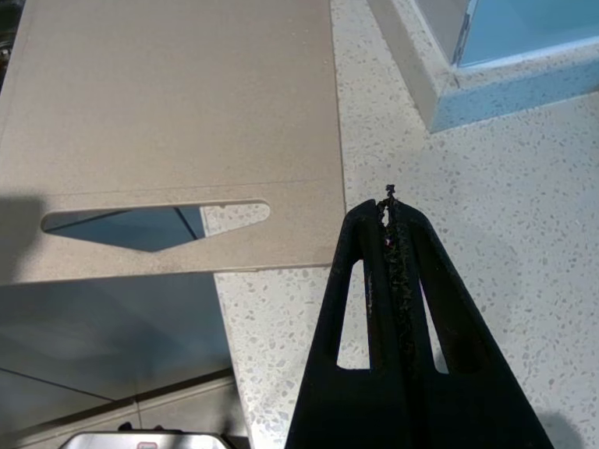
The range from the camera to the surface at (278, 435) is 289 millimeters.
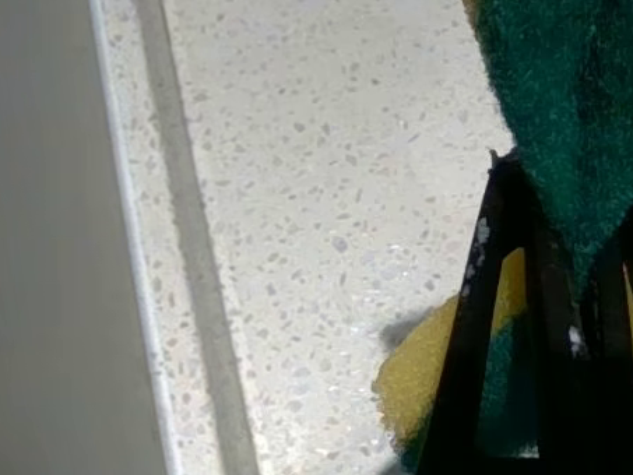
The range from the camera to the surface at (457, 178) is 307 millimeters.
